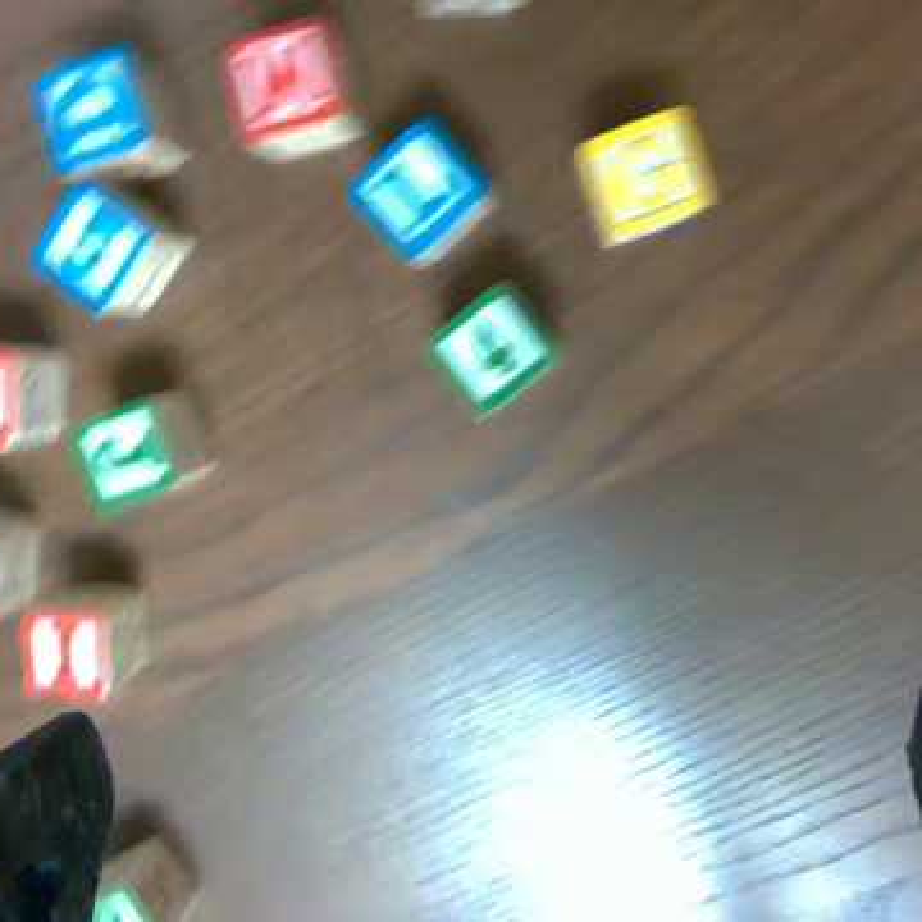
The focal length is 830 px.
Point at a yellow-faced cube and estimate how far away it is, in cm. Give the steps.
Pixel: (641, 165)
Edges: (629, 123), (664, 227)
Size in the image = sqrt((664 - 629)^2 + (227 - 123)^2) = 110 px
Actual size ≈ 3.2 cm
Depth = focal length * actual size / size in the image = 830 * 3.2 / 110 = 24.1 cm
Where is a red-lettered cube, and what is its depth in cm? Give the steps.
Pixel: (283, 72)
Edges: (233, 108), (341, 77)
Size in the image = sqrt((341 - 233)^2 + (108 - 77)^2) = 112 px
Actual size ≈ 3.5 cm
Depth = focal length * actual size / size in the image = 830 * 3.5 / 112 = 25.9 cm
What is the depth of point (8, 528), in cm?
29.7
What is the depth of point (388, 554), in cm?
30.0
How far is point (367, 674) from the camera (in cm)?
30.8
